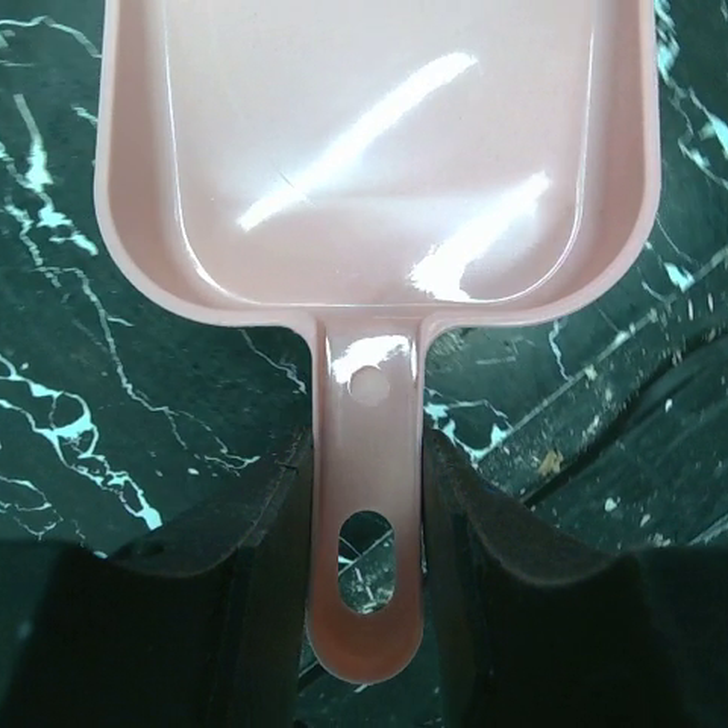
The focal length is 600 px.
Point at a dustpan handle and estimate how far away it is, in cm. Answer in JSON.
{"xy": [367, 379], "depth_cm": 13.5}
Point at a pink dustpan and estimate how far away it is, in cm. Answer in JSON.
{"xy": [364, 175], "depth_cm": 16.2}
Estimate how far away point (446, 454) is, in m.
0.12
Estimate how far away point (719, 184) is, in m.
0.24
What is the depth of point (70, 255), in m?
0.24
